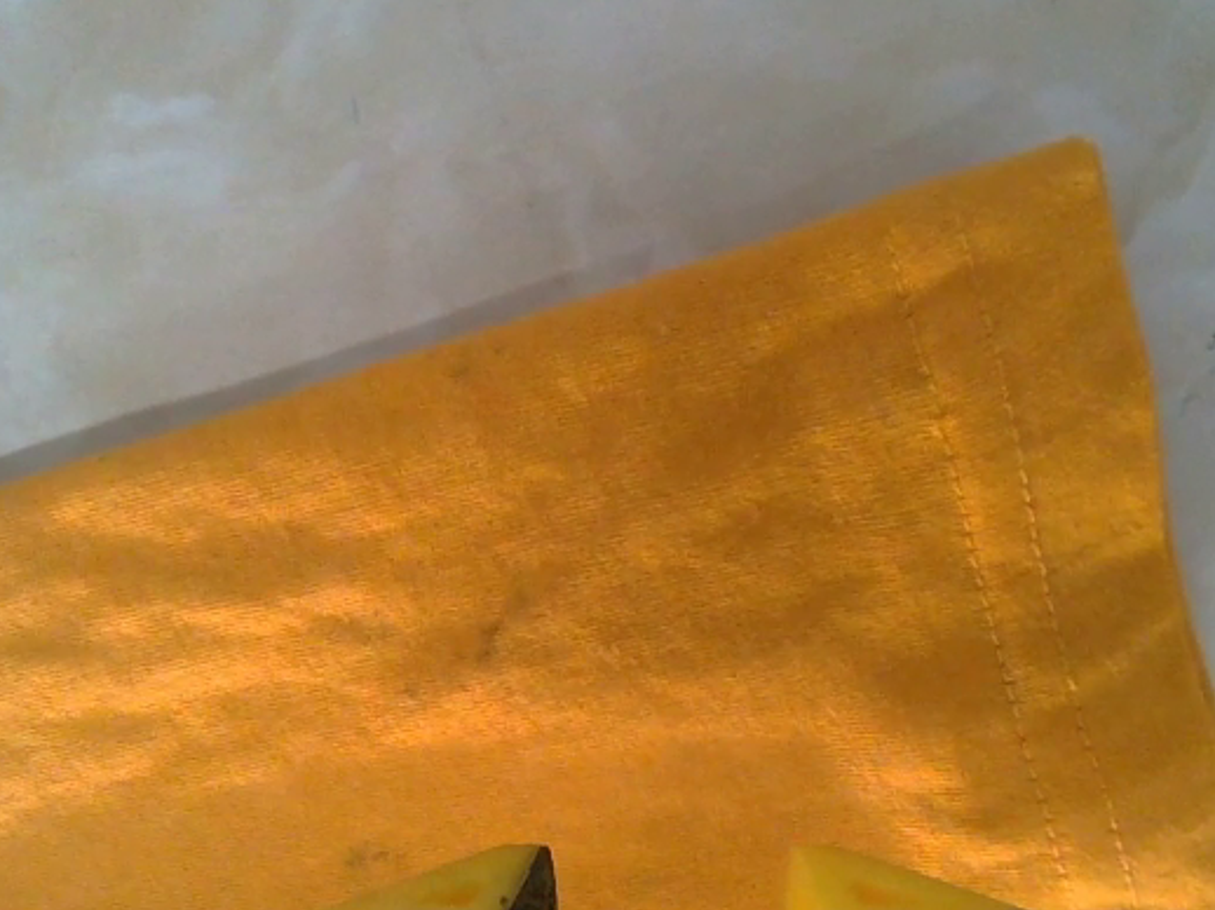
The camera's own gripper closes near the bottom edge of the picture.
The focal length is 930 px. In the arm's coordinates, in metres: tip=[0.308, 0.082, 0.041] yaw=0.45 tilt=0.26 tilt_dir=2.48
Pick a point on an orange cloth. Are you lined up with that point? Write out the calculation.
Orange cloth: at (737, 557)
Spot straight below the gripper: (691, 764)
Gap right in the image ≈ 0.006 m
Gap up in the image ≈ 0.028 m
Image right, in the arm's axes = (cos(yaw), sin(yaw)) = (cos(0.45), sin(0.45)) = (0.900, 0.435)
Image up, in the arm's axes = (-sin(yaw), cos(yaw)) = (-0.435, 0.900)
Move = gap right × image right + gap up × image up = 0.006 × (0.900, 0.435) + 0.028 × (-0.435, 0.900) = (-0.007, 0.028) m
New position = tip + move = (0.308, 0.082) + (-0.007, 0.028) = (0.301, 0.110) m
Distance to move = √((-0.007)² + 0.028²) = 0.029 m
Lined up (within 0.02 m)? 0.029 ≥ 0.02, so no
